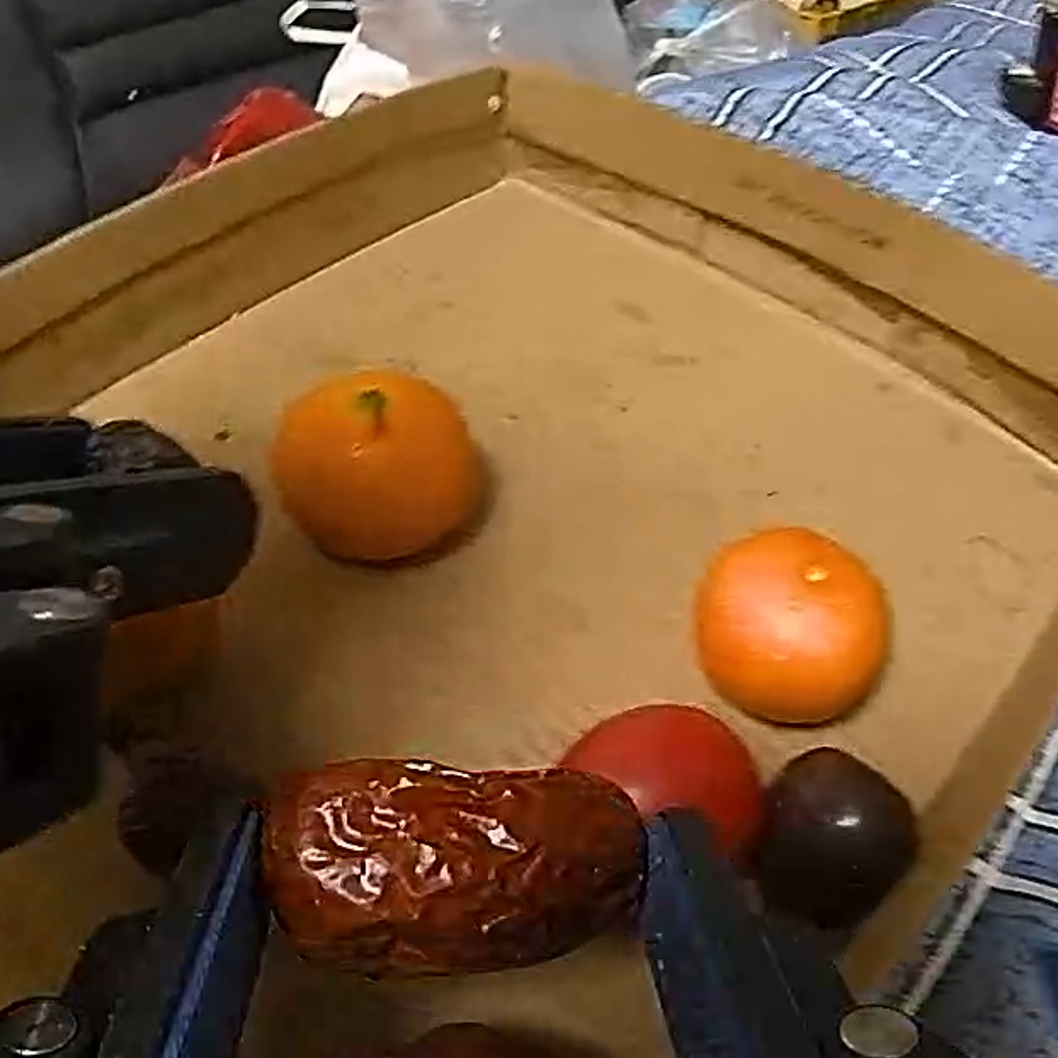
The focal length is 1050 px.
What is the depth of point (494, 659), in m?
0.178
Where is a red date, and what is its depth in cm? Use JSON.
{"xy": [455, 868], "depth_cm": 10.9}
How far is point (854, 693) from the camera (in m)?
0.158
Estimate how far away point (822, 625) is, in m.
0.156
